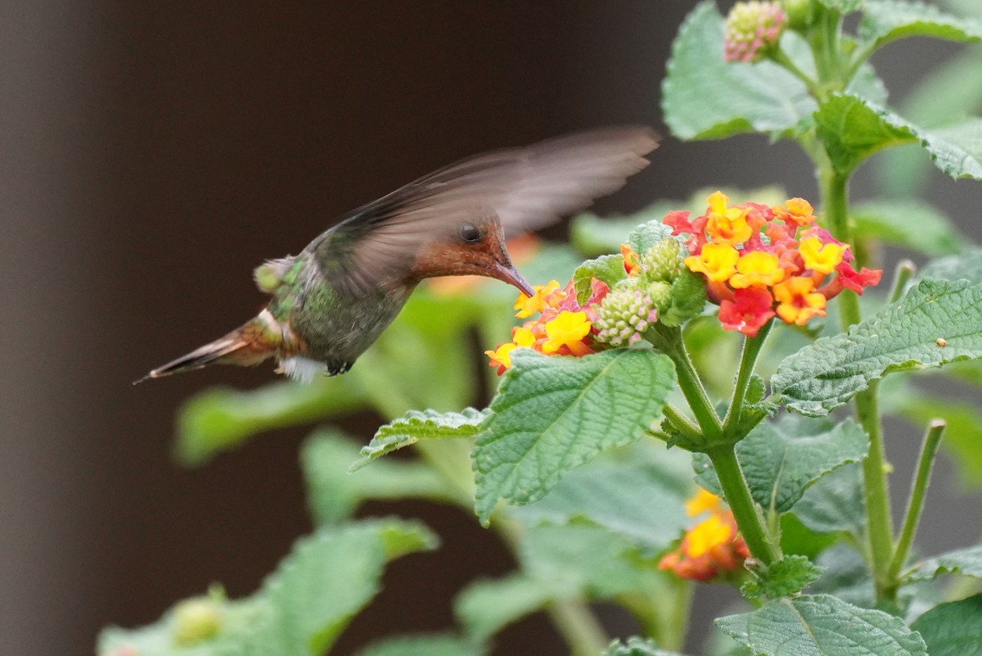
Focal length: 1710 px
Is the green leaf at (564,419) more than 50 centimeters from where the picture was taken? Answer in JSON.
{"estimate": false}

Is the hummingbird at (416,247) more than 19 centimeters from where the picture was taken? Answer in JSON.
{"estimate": true}

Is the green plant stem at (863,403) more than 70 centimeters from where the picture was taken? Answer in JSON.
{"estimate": false}

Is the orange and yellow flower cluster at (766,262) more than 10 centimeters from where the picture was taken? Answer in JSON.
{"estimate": true}

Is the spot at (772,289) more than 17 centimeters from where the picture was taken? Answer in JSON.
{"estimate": true}

